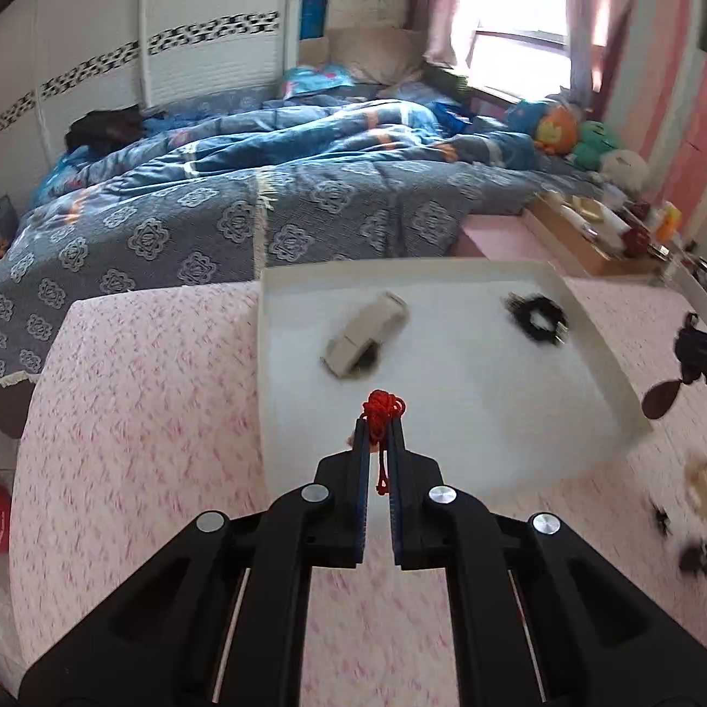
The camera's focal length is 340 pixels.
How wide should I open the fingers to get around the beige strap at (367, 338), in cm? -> 2.6 centimetres
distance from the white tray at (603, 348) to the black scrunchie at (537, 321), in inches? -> 3.2 inches
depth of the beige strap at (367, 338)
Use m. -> 0.256 metres
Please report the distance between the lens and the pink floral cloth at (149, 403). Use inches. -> 9.2 inches
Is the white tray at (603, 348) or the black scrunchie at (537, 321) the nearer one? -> The white tray
